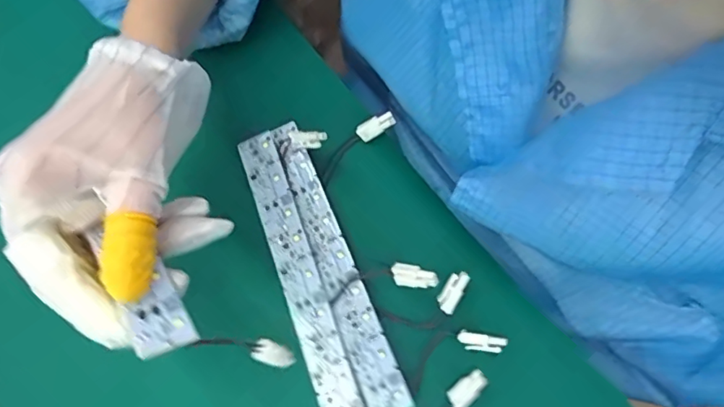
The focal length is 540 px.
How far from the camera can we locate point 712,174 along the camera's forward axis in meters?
0.218

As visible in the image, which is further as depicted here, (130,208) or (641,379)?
(641,379)

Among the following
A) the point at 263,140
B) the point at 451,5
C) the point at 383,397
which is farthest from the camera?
the point at 263,140

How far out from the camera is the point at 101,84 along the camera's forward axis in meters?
0.237

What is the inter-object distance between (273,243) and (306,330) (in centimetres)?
5.7

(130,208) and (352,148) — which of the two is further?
(352,148)

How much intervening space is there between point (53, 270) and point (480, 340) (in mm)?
225

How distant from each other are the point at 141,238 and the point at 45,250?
0.035 meters

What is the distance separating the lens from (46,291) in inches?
8.51

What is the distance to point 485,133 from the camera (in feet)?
0.908

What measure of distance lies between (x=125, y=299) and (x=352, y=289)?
0.477 feet

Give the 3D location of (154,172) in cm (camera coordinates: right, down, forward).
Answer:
(-8.9, -1.3, 23.1)

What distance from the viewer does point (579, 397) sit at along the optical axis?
44.7cm

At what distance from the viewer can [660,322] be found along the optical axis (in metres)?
0.323

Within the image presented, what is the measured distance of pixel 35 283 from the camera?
0.215 metres

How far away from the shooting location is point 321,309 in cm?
32.6

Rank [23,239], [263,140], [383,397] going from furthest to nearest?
[263,140]
[383,397]
[23,239]

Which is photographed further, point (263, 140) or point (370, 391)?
point (263, 140)

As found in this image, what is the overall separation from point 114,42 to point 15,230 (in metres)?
0.093

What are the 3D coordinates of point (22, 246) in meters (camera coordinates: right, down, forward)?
(-0.133, 0.017, 0.213)

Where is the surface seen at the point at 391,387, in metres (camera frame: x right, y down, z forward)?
(0.017, 0.106, 0.317)

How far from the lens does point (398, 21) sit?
1.078ft

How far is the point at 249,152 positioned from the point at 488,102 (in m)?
0.160
